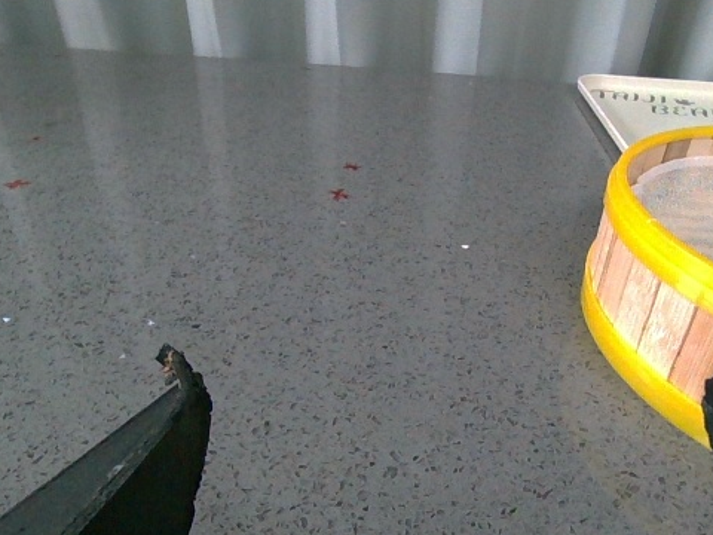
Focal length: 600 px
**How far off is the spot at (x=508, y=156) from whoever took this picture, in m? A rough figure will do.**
0.47 meters

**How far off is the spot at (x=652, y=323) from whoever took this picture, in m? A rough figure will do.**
0.23 meters

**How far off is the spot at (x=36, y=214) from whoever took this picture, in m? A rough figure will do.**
0.38 meters

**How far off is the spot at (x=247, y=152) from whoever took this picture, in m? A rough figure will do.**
0.47 meters

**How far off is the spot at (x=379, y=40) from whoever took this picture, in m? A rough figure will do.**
0.71 meters

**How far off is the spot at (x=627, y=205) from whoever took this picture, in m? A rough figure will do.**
0.25 meters

